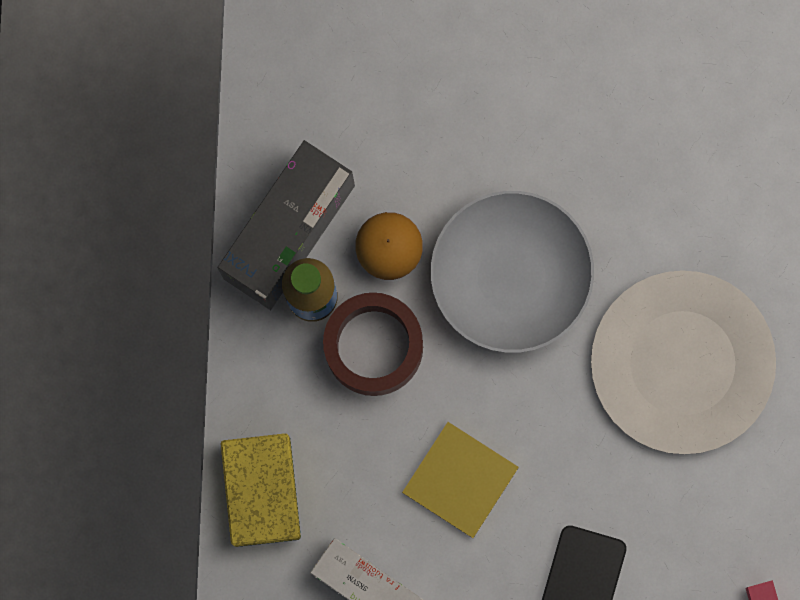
Euclidean distance the sponge seen at column 260, row 490 to the plate seen at column 683, row 362 - 0.47 m.
distance camera to the bowl seen at column 512, row 271 - 3.32 m.
depth order pixel column 95, row 521 vs the bottle seen at column 309, row 289 - farther - Pixel column 95, row 521.
the plate seen at column 683, row 362 camera distance - 3.30 m.
line length the bowl seen at column 512, row 271 to the bottle seen at column 309, row 289 - 0.25 m.
farther target (pixel column 361, row 591, pixel column 33, row 52) - Pixel column 33, row 52.
nearer of pixel column 197, row 472 and pixel column 587, row 562 - Pixel column 587, row 562.
depth to the sponge seen at column 260, row 490 - 3.26 m.
